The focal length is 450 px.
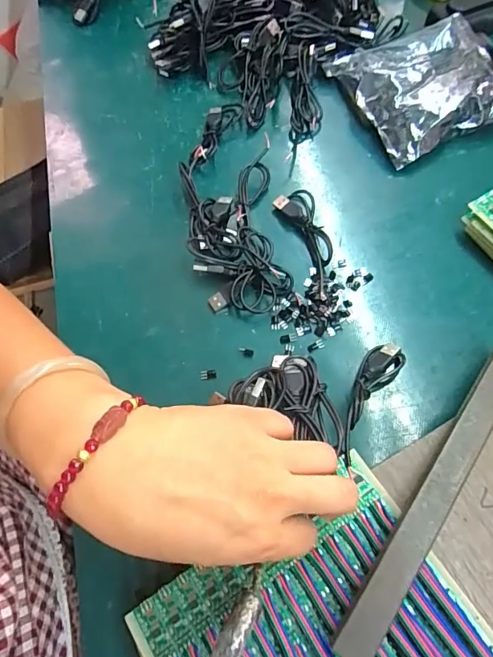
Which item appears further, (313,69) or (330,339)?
(313,69)

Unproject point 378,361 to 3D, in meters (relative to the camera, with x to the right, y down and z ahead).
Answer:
(0.098, 0.024, 0.334)

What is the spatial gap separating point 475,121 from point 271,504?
395 mm

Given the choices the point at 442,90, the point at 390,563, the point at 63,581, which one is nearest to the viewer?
the point at 390,563

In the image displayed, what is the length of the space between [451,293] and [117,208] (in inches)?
11.93

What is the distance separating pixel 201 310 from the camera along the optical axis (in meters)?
0.372

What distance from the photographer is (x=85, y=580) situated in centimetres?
29.9

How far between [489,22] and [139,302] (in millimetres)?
465

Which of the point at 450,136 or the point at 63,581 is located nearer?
the point at 63,581

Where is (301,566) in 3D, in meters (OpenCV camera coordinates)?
(0.032, 0.139, 0.266)

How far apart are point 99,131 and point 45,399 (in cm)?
33.7

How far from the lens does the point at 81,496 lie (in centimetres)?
19.8

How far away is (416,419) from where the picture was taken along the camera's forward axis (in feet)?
1.078

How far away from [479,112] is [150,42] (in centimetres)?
34.1

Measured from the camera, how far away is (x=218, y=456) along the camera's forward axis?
0.217 metres

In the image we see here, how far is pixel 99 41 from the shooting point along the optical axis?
0.524 meters

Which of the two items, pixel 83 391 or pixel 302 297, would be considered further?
pixel 302 297

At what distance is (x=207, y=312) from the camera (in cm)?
37.1

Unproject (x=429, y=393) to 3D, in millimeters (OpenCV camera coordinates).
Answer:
(137, 48, 336)

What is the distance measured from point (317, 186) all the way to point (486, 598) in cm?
33.3

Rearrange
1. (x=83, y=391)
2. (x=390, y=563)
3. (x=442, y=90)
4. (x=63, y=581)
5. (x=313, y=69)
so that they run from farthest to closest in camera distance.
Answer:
(x=313, y=69) → (x=442, y=90) → (x=63, y=581) → (x=390, y=563) → (x=83, y=391)

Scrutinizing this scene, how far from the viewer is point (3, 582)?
297mm

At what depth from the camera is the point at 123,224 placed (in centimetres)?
41.2
